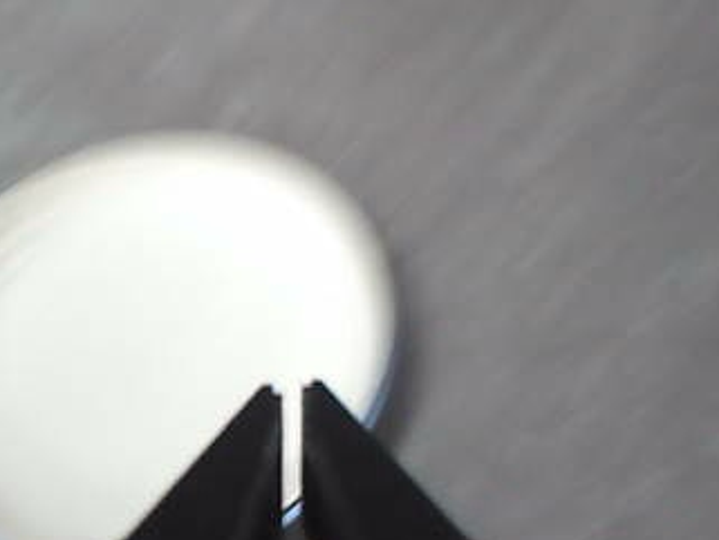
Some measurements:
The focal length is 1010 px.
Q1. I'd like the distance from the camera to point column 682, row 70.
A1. approx. 21.6 in

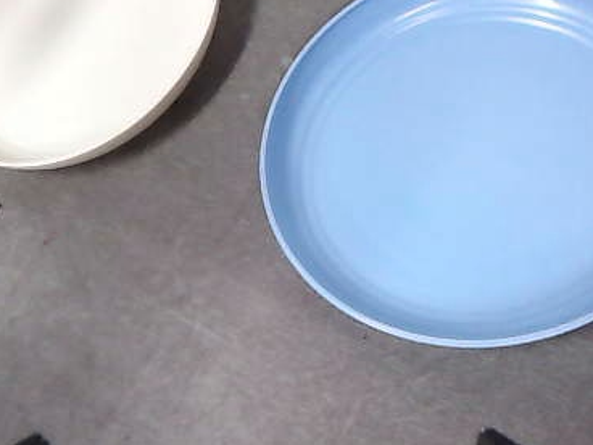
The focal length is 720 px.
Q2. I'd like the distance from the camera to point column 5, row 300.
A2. approx. 15.7 in

